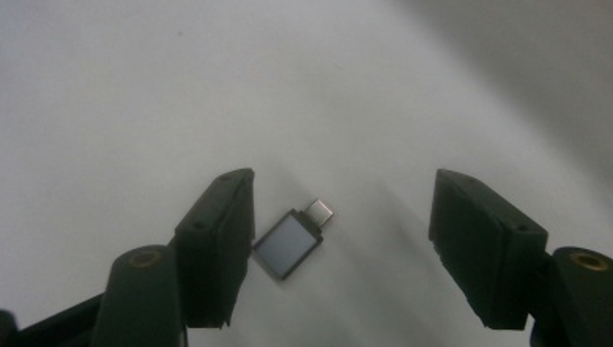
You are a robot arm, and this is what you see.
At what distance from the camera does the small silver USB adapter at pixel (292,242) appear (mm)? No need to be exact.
110 millimeters.
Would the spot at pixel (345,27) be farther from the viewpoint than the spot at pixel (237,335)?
Yes.
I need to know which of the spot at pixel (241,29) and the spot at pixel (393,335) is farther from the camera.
The spot at pixel (241,29).
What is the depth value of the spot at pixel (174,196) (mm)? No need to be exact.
117 millimeters.
